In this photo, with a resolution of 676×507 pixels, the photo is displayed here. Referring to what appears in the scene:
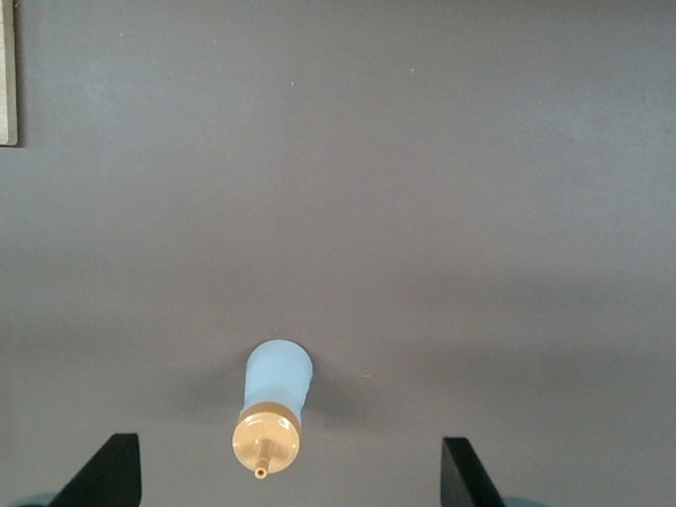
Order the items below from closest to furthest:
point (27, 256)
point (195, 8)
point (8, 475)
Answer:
point (195, 8) → point (27, 256) → point (8, 475)

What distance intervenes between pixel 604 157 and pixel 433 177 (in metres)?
0.17

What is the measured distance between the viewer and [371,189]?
1.719 ft

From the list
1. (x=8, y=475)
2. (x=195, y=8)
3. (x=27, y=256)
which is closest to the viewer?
(x=195, y=8)

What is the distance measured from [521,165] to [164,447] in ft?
1.61

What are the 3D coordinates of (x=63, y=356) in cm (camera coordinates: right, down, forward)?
(-30.2, 11.3, 55.4)

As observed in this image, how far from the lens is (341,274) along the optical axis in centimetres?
53.8

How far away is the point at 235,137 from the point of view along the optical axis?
20.34 inches

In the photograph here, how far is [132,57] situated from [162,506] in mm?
493

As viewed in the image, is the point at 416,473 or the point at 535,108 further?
the point at 416,473

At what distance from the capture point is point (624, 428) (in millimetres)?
563

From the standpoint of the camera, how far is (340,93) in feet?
1.67

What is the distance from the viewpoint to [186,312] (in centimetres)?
54.5

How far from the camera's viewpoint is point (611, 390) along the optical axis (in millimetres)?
556

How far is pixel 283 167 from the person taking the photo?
52.1 centimetres

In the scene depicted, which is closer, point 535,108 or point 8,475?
point 535,108

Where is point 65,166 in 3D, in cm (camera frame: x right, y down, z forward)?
(-28.1, -9.0, 52.2)

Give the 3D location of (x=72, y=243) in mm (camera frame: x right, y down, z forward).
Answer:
(-280, -10, 535)

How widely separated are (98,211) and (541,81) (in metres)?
0.47

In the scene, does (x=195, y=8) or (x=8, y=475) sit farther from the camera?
(x=8, y=475)

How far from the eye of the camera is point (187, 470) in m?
0.57

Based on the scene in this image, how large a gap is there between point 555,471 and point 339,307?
0.31m

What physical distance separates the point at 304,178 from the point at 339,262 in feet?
0.30
